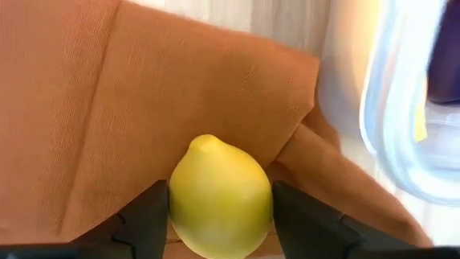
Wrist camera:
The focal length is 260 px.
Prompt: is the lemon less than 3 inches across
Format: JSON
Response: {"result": true}

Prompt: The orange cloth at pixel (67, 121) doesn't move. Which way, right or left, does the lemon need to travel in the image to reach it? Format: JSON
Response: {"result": "left"}

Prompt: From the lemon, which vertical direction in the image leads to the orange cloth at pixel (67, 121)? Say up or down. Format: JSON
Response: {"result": "up"}

